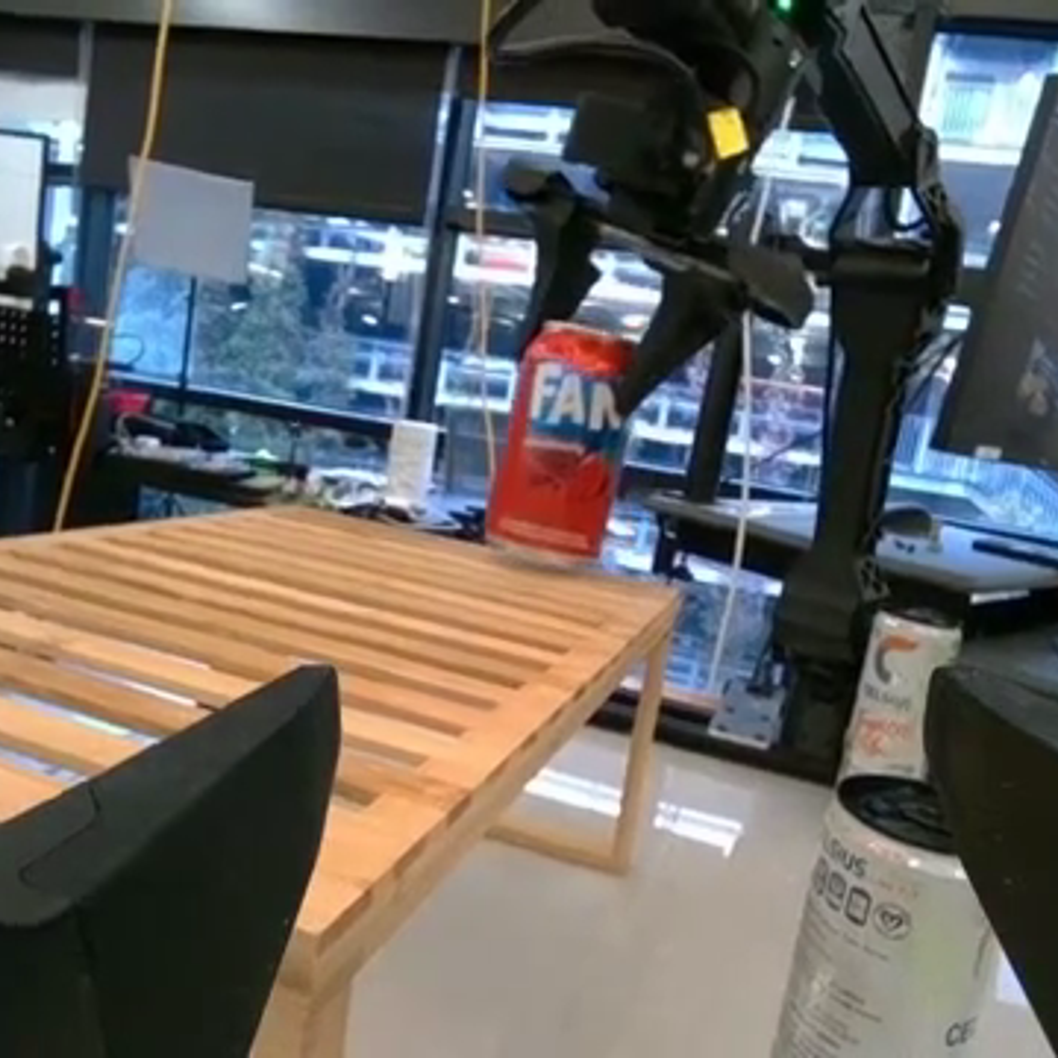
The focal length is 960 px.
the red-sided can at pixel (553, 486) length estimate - 118mm
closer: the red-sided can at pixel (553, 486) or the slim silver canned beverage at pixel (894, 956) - The slim silver canned beverage
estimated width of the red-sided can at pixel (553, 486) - 60mm
